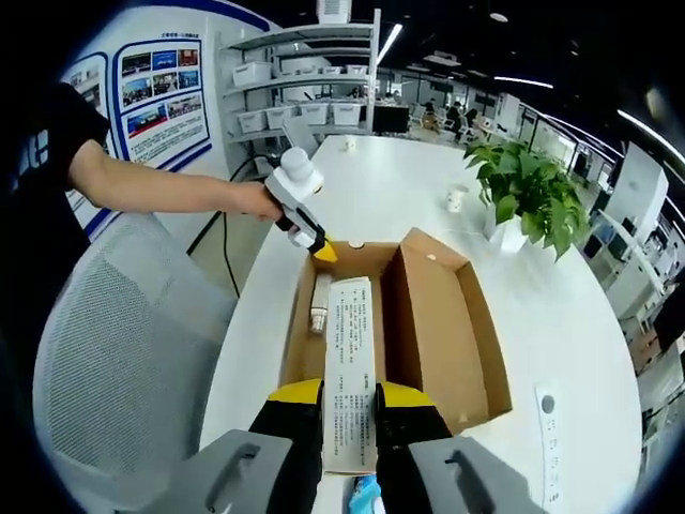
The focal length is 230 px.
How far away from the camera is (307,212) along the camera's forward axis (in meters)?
0.364

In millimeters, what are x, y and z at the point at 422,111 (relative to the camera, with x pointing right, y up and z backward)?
(1683, 3933, -4156)

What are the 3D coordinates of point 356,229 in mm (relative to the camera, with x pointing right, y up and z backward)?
(13, 119, -565)

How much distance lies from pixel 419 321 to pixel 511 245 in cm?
46.3

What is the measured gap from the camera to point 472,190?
0.828 meters

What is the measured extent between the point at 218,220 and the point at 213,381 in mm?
2114

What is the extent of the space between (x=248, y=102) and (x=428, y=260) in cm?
284.1

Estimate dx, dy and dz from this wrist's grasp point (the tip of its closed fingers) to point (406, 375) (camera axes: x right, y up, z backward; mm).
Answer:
(63, -79, -153)

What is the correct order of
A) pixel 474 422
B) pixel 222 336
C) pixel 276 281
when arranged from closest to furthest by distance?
pixel 474 422 → pixel 222 336 → pixel 276 281

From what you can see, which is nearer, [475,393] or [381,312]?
[475,393]

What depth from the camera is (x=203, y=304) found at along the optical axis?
332 mm

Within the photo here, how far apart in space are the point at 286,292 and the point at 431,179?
0.771 metres

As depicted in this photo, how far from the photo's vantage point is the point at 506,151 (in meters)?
0.371

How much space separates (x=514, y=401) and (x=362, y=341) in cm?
36.5

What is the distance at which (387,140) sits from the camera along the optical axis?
129.4cm

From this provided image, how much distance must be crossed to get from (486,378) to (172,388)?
0.490 meters

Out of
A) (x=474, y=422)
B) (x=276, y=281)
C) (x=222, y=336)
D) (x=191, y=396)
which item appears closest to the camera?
(x=474, y=422)

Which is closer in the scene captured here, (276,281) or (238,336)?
(238,336)

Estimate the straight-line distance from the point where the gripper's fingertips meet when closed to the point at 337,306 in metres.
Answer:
0.043

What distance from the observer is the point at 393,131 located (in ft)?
7.420

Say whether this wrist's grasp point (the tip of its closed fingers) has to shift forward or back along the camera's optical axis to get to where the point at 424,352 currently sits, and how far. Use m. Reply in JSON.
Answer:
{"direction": "forward", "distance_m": 0.128}

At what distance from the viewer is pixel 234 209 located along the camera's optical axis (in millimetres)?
293

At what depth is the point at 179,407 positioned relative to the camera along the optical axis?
0.229 metres

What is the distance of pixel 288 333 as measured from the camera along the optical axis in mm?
363

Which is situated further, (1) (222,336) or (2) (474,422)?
(1) (222,336)

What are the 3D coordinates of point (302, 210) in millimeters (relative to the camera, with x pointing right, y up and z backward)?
(-79, 106, -346)

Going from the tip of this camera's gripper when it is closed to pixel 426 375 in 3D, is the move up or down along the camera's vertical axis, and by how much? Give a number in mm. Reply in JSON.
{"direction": "down", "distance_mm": 59}
